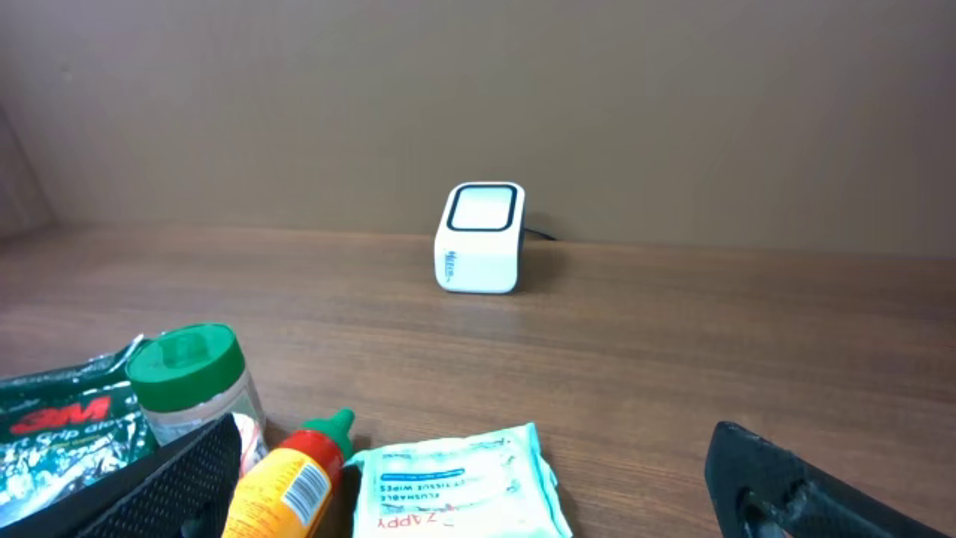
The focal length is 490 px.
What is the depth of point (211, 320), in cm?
51.8
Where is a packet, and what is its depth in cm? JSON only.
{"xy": [466, 486], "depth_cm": 27.4}
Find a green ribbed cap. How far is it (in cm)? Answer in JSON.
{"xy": [184, 368], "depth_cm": 29.7}
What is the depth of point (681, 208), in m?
0.579
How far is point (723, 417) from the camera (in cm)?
34.0
